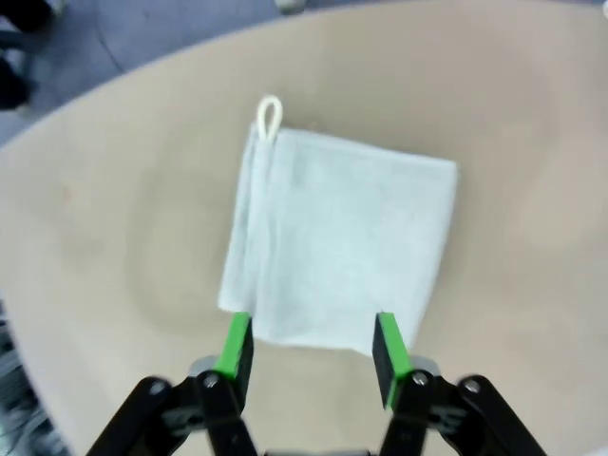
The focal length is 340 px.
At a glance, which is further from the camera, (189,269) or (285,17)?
(189,269)

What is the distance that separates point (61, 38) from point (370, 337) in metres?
1.905

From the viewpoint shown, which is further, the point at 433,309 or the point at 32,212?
the point at 32,212

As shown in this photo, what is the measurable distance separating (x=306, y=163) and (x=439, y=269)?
0.492ft

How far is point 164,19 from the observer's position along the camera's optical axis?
3.724 feet

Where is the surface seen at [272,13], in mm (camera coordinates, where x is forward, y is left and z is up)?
(1079, 122, 801)

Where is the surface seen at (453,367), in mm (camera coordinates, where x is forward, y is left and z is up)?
(310, -150, -135)

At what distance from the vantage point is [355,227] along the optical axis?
0.972 feet

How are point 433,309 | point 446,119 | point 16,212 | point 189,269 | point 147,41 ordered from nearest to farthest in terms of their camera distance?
1. point 446,119
2. point 433,309
3. point 189,269
4. point 16,212
5. point 147,41

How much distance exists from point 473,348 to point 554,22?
33.8cm

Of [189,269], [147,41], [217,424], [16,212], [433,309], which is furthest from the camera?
[147,41]

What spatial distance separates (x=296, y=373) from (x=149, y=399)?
27.1cm

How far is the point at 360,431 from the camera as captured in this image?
0.344 meters

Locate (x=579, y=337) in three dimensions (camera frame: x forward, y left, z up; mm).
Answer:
(281, -301, -115)

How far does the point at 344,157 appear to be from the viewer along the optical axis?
285 mm

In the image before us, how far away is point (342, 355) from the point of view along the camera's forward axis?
1.069 ft

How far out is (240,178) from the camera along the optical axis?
0.303 meters

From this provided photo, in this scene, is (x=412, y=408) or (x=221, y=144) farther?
(x=221, y=144)

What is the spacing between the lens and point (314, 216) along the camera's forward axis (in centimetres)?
30.0

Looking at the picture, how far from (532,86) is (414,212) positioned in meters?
0.166

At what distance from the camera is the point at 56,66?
4.084 feet

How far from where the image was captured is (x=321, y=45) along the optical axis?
270 millimetres

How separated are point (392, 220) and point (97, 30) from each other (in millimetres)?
1644
